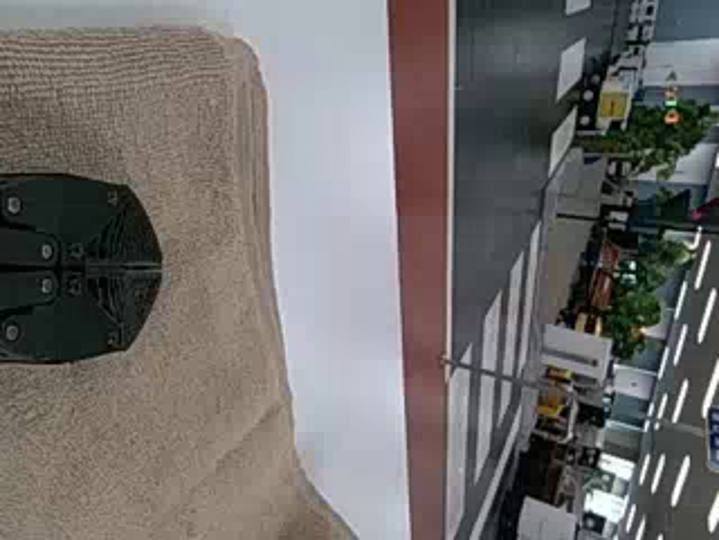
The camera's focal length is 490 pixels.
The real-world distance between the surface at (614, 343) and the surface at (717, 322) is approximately 1.70 metres.
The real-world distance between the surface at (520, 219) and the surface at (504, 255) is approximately 0.62 metres.
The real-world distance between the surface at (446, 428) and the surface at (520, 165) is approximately 2.60 metres.
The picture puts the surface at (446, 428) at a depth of 4.05 metres.
